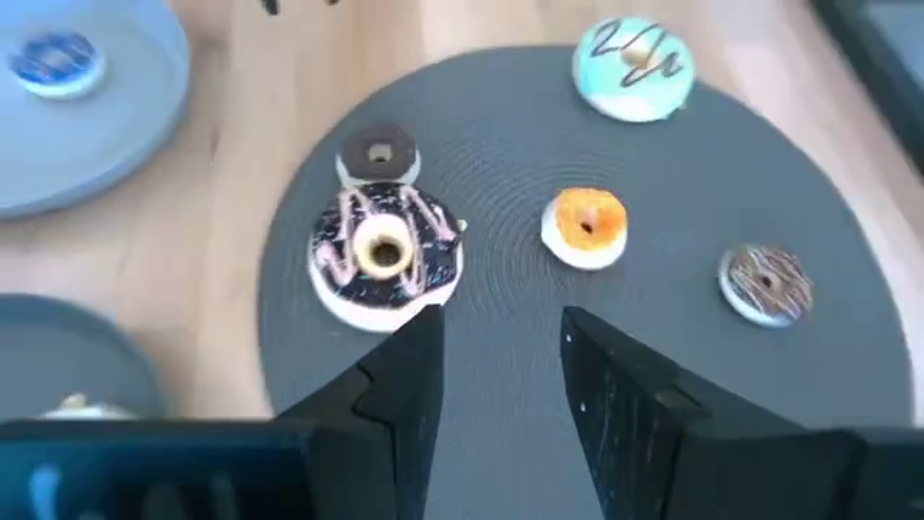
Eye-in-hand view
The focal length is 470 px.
the chocolate-sprinkled donut seen at (765, 283) horizontal side vs hand: right
